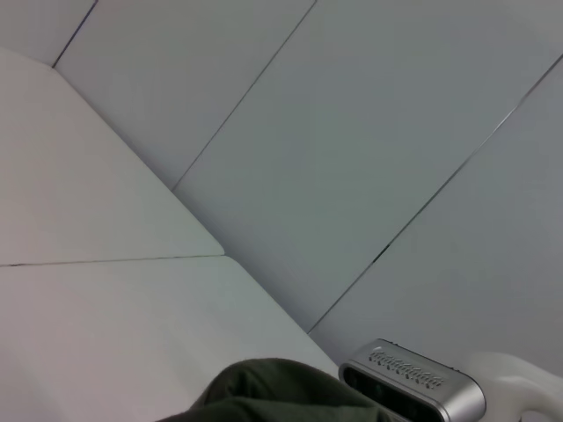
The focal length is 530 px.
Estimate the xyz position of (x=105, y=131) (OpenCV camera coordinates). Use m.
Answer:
(-0.340, -0.167, 1.074)

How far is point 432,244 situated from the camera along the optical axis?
35.75 inches

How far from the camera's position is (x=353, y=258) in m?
0.955

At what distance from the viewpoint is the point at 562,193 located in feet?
2.756

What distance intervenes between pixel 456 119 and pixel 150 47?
2.046 ft

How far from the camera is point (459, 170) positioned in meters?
0.894

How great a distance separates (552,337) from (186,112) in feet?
2.510

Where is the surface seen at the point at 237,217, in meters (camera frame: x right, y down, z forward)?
(-0.075, 0.005, 1.036)

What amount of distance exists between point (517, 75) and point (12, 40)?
3.063ft

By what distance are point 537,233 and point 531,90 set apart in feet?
0.741

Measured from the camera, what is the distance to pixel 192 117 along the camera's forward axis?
1076mm

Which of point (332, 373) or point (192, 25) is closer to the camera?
point (332, 373)

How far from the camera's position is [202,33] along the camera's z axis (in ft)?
3.506

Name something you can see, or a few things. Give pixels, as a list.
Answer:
- shirt (264,391)

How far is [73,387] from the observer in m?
0.462

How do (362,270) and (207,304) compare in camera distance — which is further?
(362,270)

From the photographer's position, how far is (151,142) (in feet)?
3.634

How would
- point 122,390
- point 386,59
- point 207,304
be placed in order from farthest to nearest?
point 386,59 > point 207,304 > point 122,390
